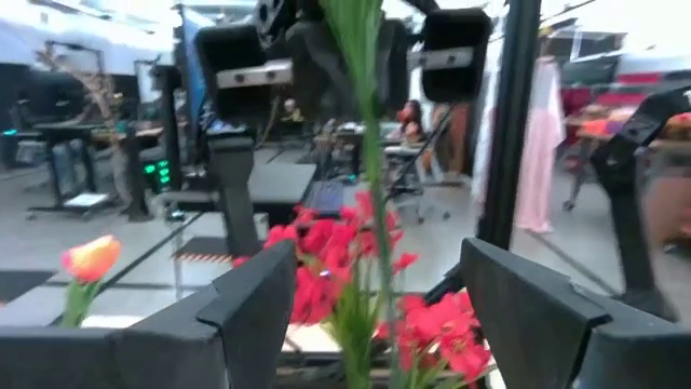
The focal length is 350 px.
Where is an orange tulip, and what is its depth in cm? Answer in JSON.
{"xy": [90, 258], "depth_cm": 31.9}
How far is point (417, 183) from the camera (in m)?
4.14
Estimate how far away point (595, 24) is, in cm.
439.2
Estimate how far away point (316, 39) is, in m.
0.20
